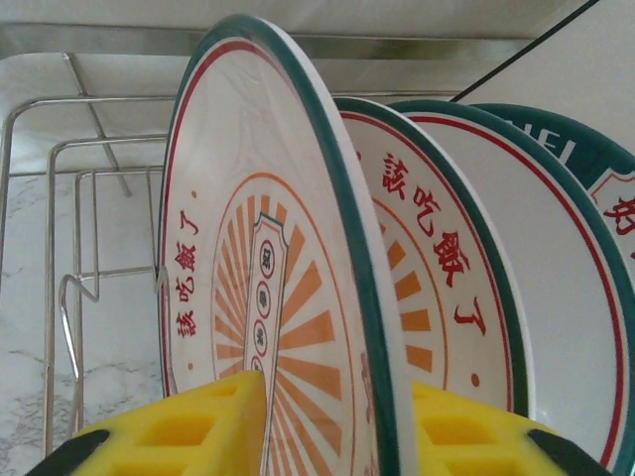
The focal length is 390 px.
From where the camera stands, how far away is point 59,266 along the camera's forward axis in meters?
0.233

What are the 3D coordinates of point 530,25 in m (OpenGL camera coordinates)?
(0.113, 0.115, -0.206)

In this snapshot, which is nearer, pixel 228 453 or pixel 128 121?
pixel 228 453

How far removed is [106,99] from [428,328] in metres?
0.184

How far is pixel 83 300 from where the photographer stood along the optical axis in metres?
0.229

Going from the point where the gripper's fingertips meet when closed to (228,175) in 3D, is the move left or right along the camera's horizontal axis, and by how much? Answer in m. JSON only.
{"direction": "left", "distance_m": 0.033}

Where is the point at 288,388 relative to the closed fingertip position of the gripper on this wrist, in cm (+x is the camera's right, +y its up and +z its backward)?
(-0.9, -0.6, -1.9)

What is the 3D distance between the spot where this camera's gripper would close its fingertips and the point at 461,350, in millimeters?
40

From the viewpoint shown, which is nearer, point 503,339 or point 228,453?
point 228,453

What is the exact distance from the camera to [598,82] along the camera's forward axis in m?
0.148

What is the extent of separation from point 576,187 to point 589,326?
39 mm

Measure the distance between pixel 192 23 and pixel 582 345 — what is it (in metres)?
0.187

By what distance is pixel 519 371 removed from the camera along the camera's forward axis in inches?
3.29

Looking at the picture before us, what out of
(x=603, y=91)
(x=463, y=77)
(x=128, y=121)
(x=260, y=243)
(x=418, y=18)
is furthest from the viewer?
(x=463, y=77)

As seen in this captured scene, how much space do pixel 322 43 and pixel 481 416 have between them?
177mm

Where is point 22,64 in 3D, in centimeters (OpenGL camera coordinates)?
(-12.7, 7.6, -16.6)

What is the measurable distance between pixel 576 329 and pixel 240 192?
112mm

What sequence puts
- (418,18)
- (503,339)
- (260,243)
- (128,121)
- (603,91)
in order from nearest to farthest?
(503,339) < (260,243) < (603,91) < (418,18) < (128,121)

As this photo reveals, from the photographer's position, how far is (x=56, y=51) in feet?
0.536

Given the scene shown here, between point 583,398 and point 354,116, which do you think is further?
point 354,116

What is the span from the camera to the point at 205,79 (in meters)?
0.128

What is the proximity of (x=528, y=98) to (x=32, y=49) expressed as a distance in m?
0.212

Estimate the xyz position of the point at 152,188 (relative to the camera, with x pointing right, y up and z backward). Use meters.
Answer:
(-0.108, 0.034, -0.255)

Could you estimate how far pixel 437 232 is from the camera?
0.363 ft

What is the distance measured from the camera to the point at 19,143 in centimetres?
21.6

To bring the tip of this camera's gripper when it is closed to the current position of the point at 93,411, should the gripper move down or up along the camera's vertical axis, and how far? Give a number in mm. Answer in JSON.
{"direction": "down", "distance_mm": 58}

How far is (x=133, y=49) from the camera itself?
171 millimetres
